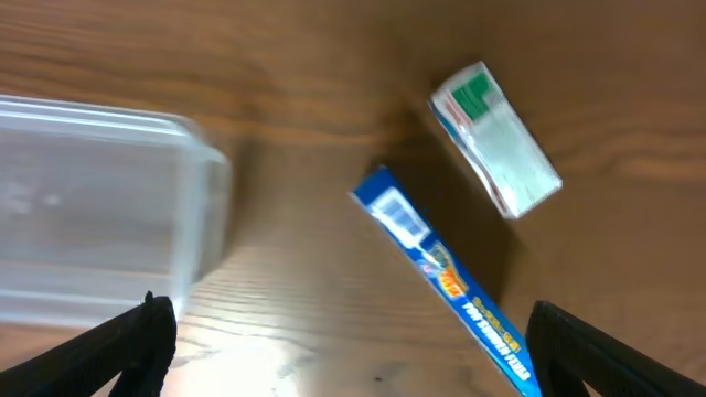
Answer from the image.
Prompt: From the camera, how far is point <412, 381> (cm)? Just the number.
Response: 31.7

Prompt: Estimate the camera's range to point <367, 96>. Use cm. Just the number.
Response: 31.6

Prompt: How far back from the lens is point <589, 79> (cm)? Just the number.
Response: 32.2

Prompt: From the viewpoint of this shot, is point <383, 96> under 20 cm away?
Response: nope

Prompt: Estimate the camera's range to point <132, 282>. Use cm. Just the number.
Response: 30.9

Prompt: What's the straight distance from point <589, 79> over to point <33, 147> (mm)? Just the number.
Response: 495

